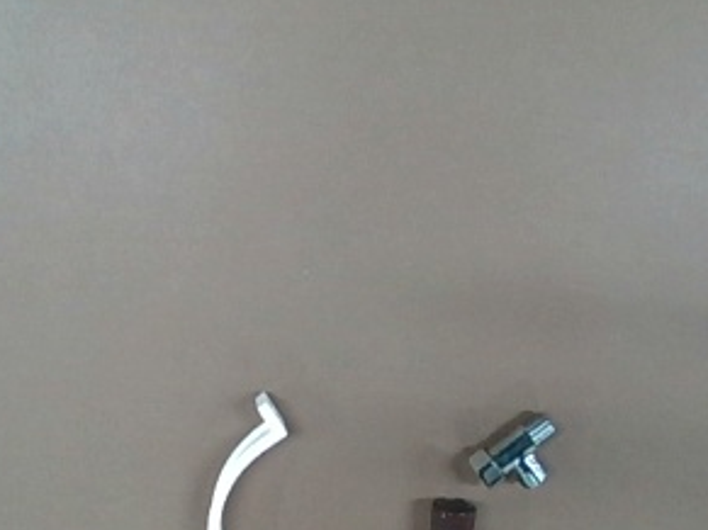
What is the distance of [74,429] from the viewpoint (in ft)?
1.97

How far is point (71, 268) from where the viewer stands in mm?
591

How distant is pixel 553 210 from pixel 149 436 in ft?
0.98

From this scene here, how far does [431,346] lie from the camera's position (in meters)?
0.61

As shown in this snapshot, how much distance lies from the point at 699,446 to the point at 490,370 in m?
0.16

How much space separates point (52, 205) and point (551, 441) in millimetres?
355

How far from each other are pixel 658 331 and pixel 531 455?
0.12 metres

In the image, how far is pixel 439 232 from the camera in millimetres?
605

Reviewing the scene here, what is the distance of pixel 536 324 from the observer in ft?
2.02

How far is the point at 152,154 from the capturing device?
58.8 centimetres

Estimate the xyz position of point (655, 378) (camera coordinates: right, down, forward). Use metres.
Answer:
(0.202, 0.076, 0.624)

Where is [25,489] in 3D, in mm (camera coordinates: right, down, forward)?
(-212, 146, 602)

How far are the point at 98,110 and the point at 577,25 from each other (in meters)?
0.30

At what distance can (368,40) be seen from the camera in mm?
591

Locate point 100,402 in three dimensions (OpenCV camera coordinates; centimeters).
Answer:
(-16.2, 8.8, 60.0)

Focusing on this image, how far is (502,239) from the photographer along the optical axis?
23.96 inches

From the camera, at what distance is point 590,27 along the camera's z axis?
60.1 cm

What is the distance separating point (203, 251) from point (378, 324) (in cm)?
12.0
